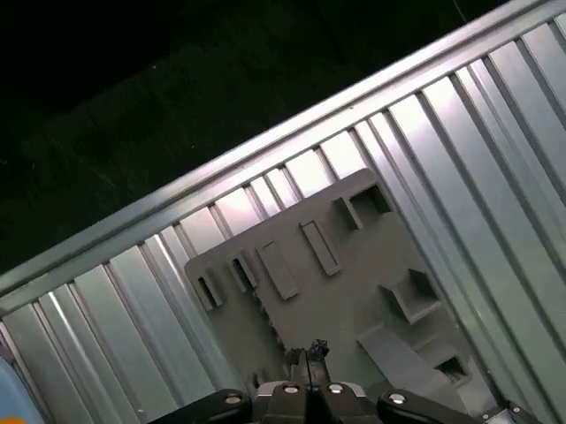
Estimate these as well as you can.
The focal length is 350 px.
Query: Quick one: depth of pixel (508,384) (millimeters)? Digits only.
Result: 347
Query: How far is pixel (378,324) from where the picture was taken (millimeters)? Digits only.
Result: 339
Query: Tell me the distance from the camera to pixel (192,146). Answer in millimeters. Digits only.
Result: 1152
Query: From where this photo was taken, how far away is pixel (240,139) (millimeters)? Digits only.
Result: 1150
